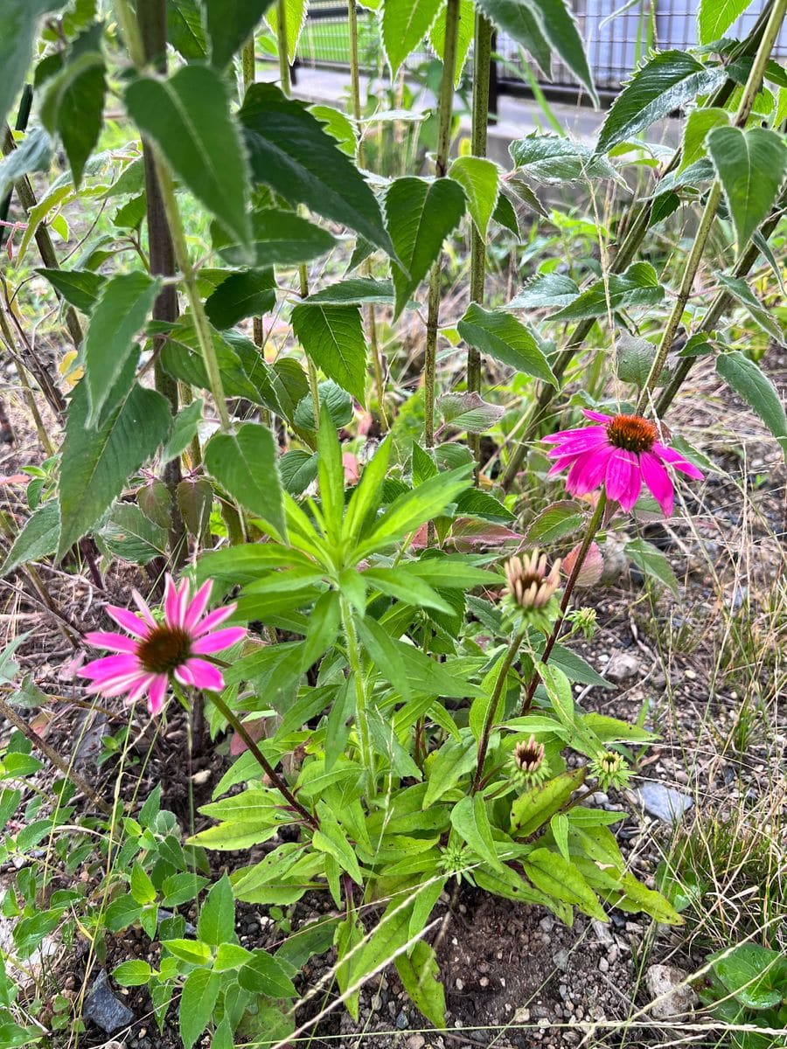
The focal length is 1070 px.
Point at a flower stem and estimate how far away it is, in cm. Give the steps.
Pixel: (567, 593)
Edge pixels: (524, 712), (605, 489)
Span in pixels = √((605 − 524)² + (712 − 489)²) = 237 px
Physical span ≈ 14.4 cm
Distance = focal length × physical span ÷ span in pixels = 1070 × 14.4 ÷ 237 = 65.0 cm
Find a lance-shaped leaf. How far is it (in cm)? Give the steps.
Pixel: (106, 451)
Edge pixels: (58, 554), (133, 361)
Span in pixels = √((133 − 58)² + (554 − 361)²) = 207 px
Physical span ≈ 10.7 cm
Distance = focal length × physical span ÷ span in pixels = 1070 × 10.7 ÷ 207 = 55.3 cm
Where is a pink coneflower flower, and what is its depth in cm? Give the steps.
Pixel: (162, 646)
Edge pixels: (88, 688), (233, 610)
Span in pixels = √((233 − 88)² + (688 − 610)²) = 165 px
Physical span ≈ 8.3 cm
Distance = focal length × physical span ÷ span in pixels = 1070 × 8.3 ÷ 165 = 53.8 cm
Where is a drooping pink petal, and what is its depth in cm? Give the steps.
Pixel: (658, 482)
Edge pixels: (644, 452), (672, 514)
Span in pixels = √((672 − 644)² + (514 − 452)²) = 68 px
Physical span ≈ 4.0 cm
Distance = focal length × physical span ÷ span in pixels = 1070 × 4.0 ÷ 68 = 62.9 cm
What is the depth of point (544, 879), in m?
0.710
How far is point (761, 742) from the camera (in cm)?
93.0
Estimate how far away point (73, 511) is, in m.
0.543
